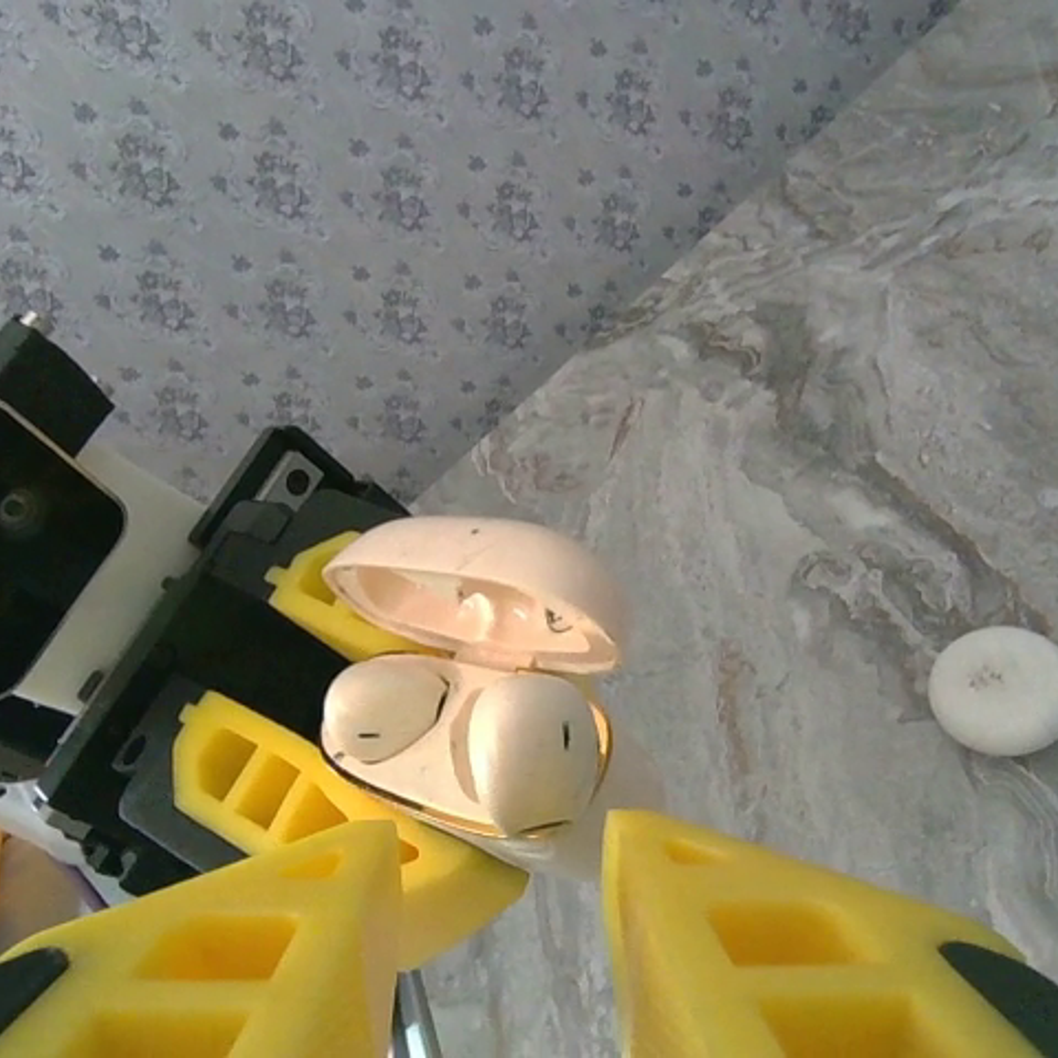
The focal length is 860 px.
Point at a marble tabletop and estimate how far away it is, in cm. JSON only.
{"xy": [887, 400], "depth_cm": 44.8}
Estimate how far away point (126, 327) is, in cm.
61.1
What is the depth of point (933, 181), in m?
0.522
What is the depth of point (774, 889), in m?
0.072
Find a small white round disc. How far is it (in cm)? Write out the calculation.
Position in the image: (1001, 693)
Endpoints: (1005, 627), (1005, 754)
Span in pixels = 754 - 627 = 127 px
Physical span ~ 4.8 cm
Depth = focal length * physical span / span in pixels = 860 * 4.8 / 127 = 32.5 cm
